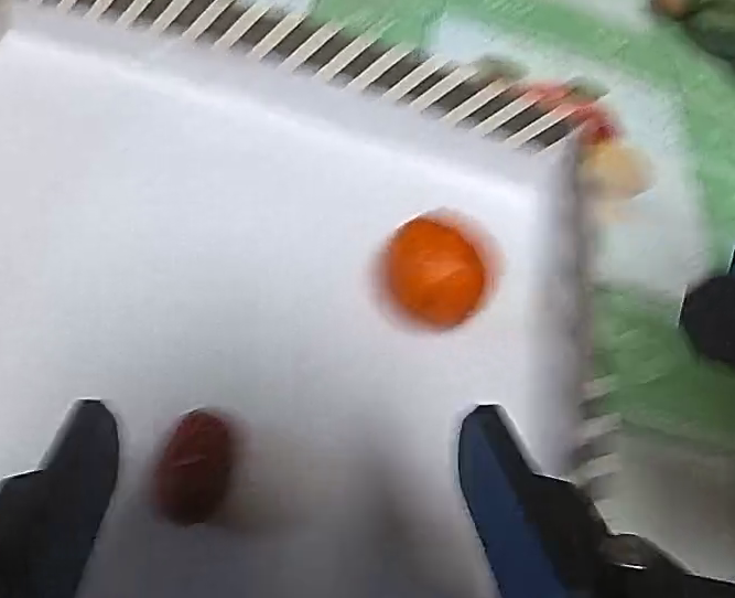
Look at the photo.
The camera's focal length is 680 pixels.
Relative to the camera, pixel 695,268 sits at a depth of 10.1 in.
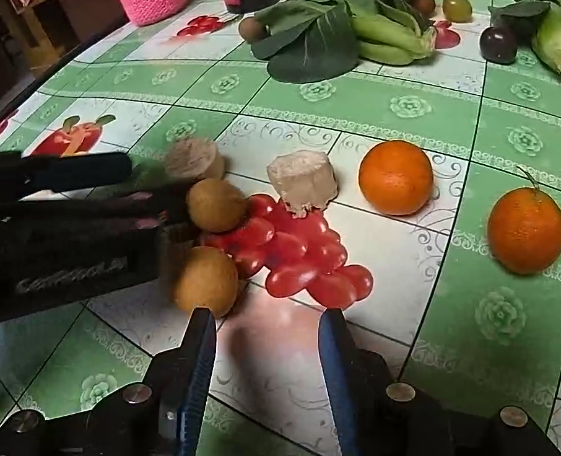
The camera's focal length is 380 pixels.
Relative to the camera, pixel 27,48 sits at a depth of 67.5 in.
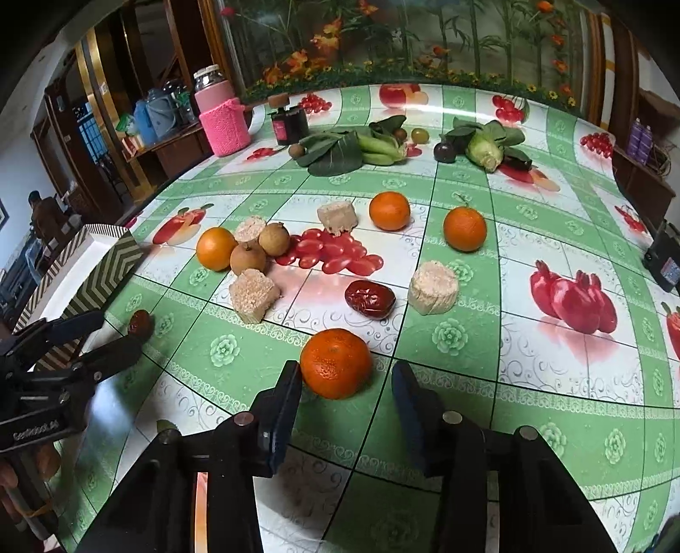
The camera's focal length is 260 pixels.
Relative to the camera, pixel 283,88 sits at a depth of 36.9 in.
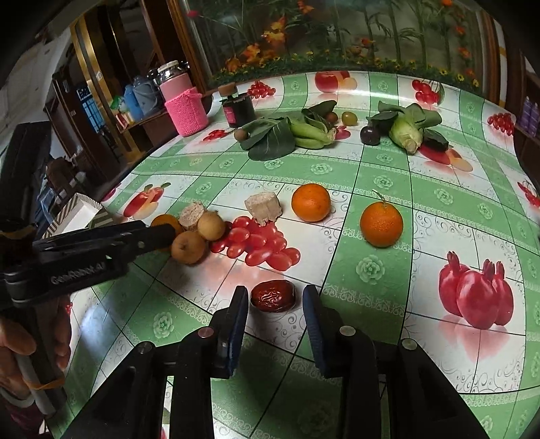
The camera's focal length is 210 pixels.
Relative to the camera, pixel 326,330 sits at a depth of 3.2 in.
